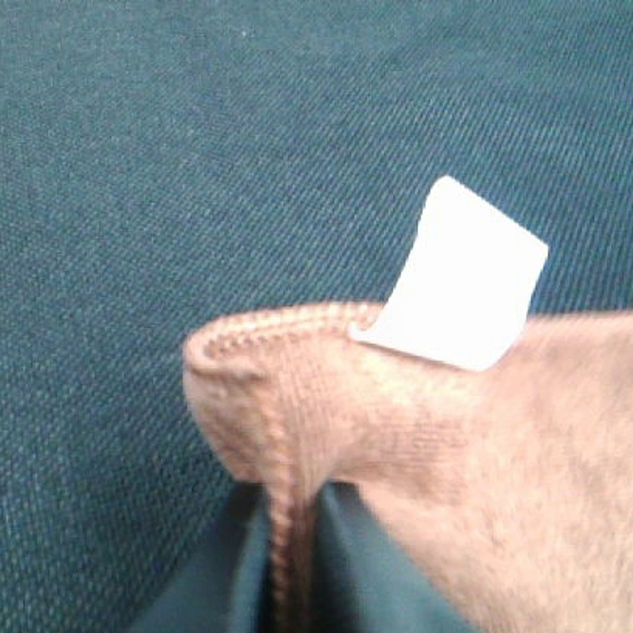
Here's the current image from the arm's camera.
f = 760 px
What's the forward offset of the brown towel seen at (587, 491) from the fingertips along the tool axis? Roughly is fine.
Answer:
1 in
